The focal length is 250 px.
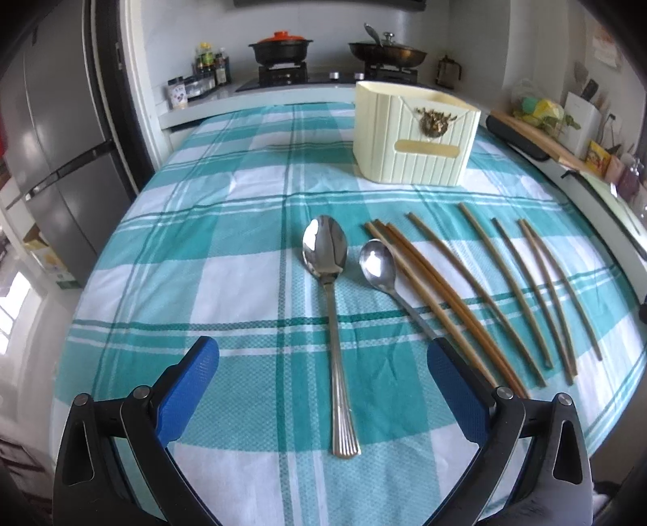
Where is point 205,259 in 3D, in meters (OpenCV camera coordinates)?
(-0.117, -0.008, 0.233)

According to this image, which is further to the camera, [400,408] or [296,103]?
[296,103]

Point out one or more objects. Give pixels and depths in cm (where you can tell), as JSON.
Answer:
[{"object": "teal-and-white checked tablecloth", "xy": [194, 251], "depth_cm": 24.1}, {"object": "cream ribbed utensil holder", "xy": [417, 138], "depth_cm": 26.6}, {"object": "large steel spoon", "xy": [328, 287], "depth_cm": 21.0}, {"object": "grey fridge", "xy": [53, 162]}, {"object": "smaller spoon", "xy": [378, 263], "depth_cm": 20.6}]

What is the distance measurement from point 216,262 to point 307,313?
0.353 ft

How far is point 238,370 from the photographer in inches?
6.37

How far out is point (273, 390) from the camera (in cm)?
15.3

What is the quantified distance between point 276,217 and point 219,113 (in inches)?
22.96

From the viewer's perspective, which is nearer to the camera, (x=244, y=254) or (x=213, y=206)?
(x=244, y=254)

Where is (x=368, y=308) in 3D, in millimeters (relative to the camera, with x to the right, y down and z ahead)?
(37, 32, 196)

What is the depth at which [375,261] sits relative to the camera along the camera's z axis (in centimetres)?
20.5

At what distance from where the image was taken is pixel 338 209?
0.922ft

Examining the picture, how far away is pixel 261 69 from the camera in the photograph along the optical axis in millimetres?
700

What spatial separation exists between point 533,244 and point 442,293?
7.51 inches

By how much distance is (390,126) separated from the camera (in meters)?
0.257

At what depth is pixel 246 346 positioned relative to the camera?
0.175 meters

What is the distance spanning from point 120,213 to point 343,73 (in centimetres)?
113.3

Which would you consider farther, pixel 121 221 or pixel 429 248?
pixel 121 221

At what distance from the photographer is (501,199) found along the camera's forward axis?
1.018 feet
